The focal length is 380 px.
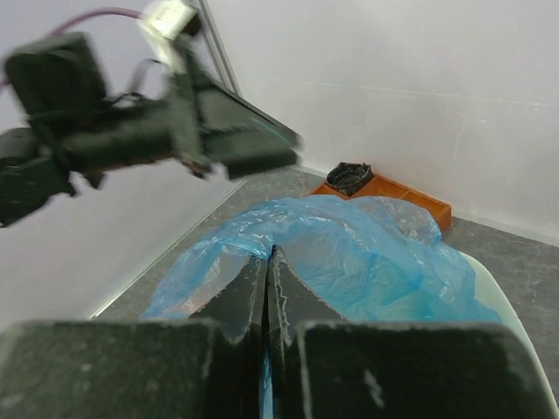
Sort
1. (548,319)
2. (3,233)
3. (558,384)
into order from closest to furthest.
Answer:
(558,384), (548,319), (3,233)

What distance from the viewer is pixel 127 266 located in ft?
3.012

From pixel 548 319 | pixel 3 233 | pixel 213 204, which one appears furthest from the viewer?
pixel 213 204

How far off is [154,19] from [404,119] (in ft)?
1.667

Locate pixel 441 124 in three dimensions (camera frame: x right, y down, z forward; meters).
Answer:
(0.281, -0.148, 0.663)

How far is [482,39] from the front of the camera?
21.12 inches

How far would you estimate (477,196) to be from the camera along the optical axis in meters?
0.708

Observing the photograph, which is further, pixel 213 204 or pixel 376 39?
pixel 213 204

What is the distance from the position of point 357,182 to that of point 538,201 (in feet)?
1.033

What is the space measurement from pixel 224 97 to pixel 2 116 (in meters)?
0.577

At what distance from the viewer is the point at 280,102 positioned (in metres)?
0.912

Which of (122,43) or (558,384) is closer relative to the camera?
(558,384)

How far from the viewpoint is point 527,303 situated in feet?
1.886

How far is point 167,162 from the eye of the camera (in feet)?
3.043

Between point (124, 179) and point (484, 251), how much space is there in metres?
0.751

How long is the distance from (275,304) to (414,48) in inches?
24.79

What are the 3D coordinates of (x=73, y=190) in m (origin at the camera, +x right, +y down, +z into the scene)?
(-0.187, -0.018, 0.339)

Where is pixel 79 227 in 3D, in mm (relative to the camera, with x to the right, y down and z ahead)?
(-437, 40, 817)

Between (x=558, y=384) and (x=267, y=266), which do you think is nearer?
(x=267, y=266)

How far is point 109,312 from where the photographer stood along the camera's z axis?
81.0 centimetres

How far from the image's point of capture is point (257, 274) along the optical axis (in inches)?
4.30

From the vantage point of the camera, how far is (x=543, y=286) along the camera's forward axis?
0.586 metres

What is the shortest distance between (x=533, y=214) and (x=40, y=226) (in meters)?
0.929
